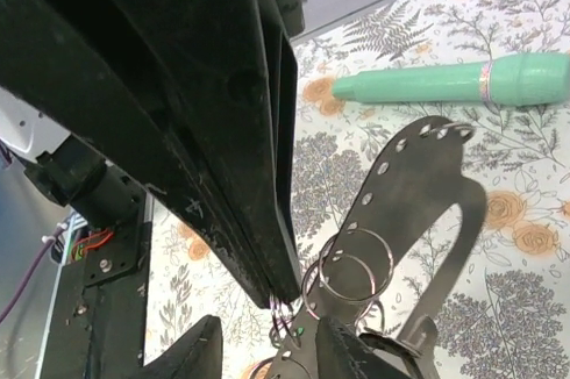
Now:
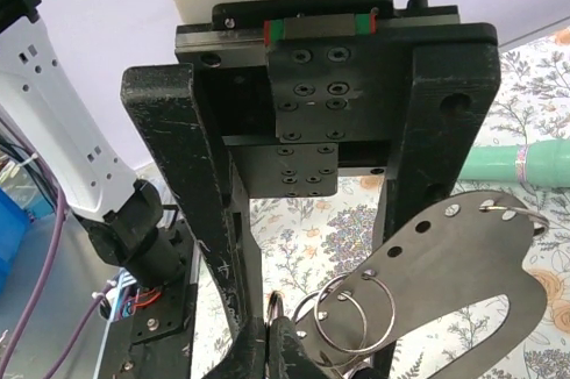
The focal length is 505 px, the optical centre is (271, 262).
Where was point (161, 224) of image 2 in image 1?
[109, 163]
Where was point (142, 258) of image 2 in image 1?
[90, 198]
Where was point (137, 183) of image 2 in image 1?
hidden
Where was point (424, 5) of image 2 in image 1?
moved
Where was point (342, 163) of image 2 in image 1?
moved
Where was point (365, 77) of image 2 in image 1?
moved
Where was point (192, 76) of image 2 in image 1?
moved
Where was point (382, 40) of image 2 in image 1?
moved
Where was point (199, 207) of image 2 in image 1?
moved
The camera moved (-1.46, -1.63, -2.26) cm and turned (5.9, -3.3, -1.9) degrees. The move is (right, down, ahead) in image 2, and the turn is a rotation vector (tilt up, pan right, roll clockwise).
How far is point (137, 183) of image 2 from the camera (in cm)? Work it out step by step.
In image 1: hidden, so can't triangulate
Depth by eye ≈ 55.6 cm
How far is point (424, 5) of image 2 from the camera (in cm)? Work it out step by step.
In image 1: it moved, so can't triangulate
Depth by eye ≈ 13.8 cm
